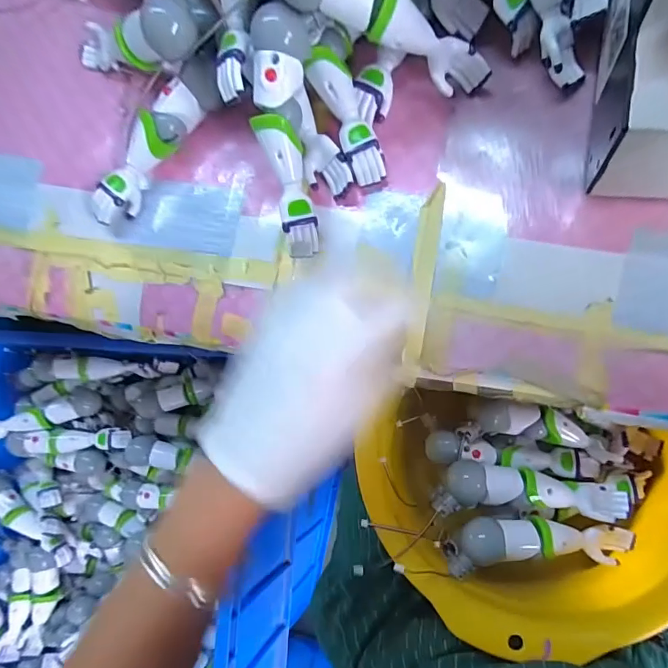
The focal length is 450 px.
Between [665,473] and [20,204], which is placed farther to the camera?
[20,204]

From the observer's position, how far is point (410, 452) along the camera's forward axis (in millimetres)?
432

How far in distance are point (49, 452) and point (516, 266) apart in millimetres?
611

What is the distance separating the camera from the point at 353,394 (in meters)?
0.245

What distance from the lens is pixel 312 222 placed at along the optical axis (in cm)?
34.2

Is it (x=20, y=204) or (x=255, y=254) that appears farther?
(x=20, y=204)

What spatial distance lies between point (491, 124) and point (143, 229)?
0.292 meters

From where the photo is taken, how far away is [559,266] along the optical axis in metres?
0.308

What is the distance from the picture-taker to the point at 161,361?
23.43 inches

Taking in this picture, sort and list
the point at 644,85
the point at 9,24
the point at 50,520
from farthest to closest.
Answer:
the point at 50,520
the point at 9,24
the point at 644,85

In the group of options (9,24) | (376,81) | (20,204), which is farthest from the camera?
(9,24)

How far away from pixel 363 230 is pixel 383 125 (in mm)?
85

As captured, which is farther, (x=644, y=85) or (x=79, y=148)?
(x=79, y=148)

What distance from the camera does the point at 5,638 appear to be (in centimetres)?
61.0

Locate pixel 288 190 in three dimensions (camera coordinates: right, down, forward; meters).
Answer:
(-0.029, -0.100, 0.337)

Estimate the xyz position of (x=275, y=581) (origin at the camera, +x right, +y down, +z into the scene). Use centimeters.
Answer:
(-8.8, 38.9, 67.9)

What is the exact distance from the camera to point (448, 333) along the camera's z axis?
0.321m

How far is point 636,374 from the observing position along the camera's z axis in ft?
0.928

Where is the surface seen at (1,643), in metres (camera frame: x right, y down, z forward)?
(-0.432, 0.411, 0.606)

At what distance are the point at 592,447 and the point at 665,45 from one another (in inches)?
11.28

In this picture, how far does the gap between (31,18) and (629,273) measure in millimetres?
554

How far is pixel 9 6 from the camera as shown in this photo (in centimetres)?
48.0

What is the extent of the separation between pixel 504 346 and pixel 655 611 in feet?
0.729
